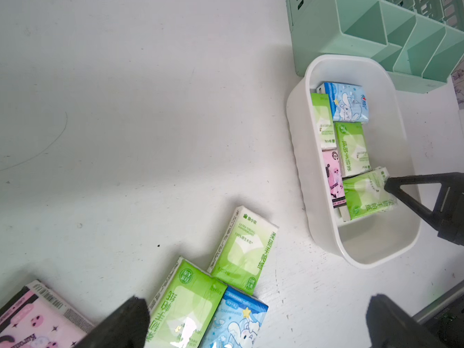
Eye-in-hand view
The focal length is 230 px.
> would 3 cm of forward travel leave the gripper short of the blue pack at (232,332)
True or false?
True
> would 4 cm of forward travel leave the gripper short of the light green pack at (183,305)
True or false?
True
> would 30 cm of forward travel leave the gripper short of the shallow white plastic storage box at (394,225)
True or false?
False
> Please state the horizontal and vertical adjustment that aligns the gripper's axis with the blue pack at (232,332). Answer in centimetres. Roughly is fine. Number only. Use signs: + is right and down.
[-3, 15]
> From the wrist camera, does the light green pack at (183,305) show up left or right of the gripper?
left
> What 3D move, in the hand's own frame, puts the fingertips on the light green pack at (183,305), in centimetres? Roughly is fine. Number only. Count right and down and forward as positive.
[-7, 11, 8]
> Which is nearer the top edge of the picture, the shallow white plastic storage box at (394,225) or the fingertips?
The shallow white plastic storage box at (394,225)
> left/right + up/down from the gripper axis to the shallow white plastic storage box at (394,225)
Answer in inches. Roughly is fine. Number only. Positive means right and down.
[8, 5]
